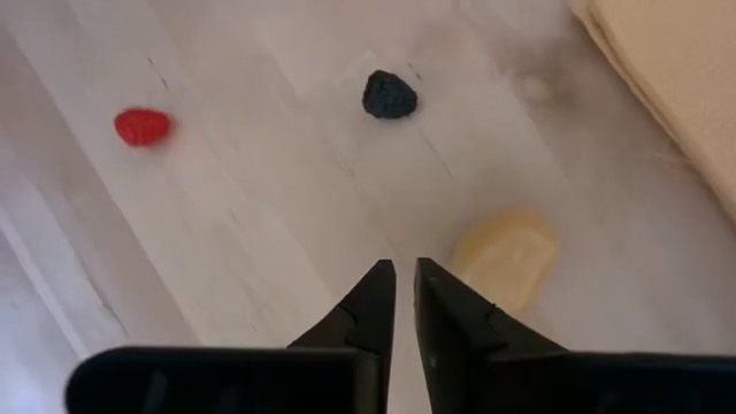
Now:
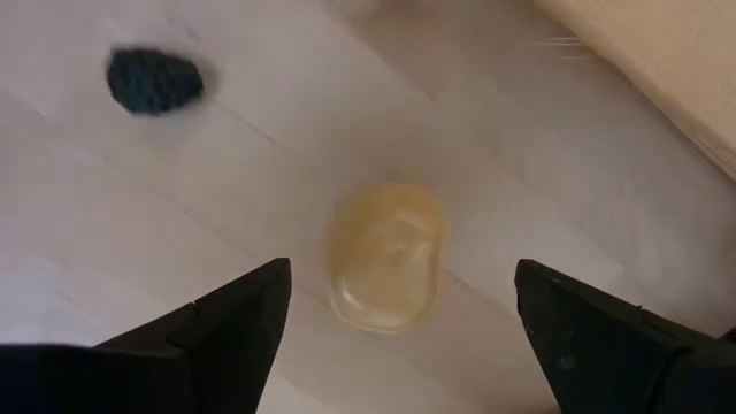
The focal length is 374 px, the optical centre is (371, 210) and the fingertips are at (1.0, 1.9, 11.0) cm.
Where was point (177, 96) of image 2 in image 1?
[398, 111]
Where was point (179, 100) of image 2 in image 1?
[398, 114]
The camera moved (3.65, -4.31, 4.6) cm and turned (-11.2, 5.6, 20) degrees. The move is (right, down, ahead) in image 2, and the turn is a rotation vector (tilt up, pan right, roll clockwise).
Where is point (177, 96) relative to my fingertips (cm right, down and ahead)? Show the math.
Match in image 1: (398, 111)
Lens distortion: small
Without the rotation = (398, 111) rotated by (11.2, -5.6, -20) degrees = (311, 31)
Shift in x = 311 − 177 = 134 px
Pixels from centre = 311 − 371 = -60 px
Depth = (focal length × move right − pixels from centre × move ahead) ÷ shift = (374 × 3.65 − (-60) × 4.6) ÷ 134 = (1365.1 − (-276)) ÷ 134 = 1641.1 ÷ 134 = 12.2 cm
Right of the camera = (x − centre x) × depth ÷ focal length = (177 − 371) × 12.2 ÷ 374 = -6.3 cm
Down from the camera = (y − centre y) × depth ÷ focal length = (96 − 210) × 12.2 ÷ 374 = -3.7 cm
Offset = (right, down, depth) − fingertips = (-6.3, -3.7, 12.2) − (1.0, 1.9, 11.0) = (-7.3, -5.6, 1.2) cm
Between the fingers? no
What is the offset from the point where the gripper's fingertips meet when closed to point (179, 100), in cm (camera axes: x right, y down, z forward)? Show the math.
Match in image 1: (398, 114)
Lens distortion: small
Without the rotation = (398, 114) rotated by (11.2, -5.6, -20) degrees = (312, 35)
Shift in x = 312 − 179 = 133 px
Pixels from centre = 312 − 371 = -59 px
Depth = (focal length × move right − pixels from centre × move ahead) ÷ shift = (374 × 3.65 − (-59) × 4.6) ÷ 133 = (1365.1 − (-271.4)) ÷ 133 = 1636.5 ÷ 133 = 12.3 cm
Right of the camera = (x − centre x) × depth ÷ focal length = (179 − 371) × 12.3 ÷ 374 = -6.3 cm
Down from the camera = (y − centre y) × depth ÷ focal length = (100 − 210) × 12.3 ÷ 374 = -3.6 cm
Offset = (right, down, depth) − fingertips = (-6.3, -3.6, 12.3) − (1.0, 1.9, 11.0) = (-7.3, -5.5, 1.3) cm
Between the fingers? no
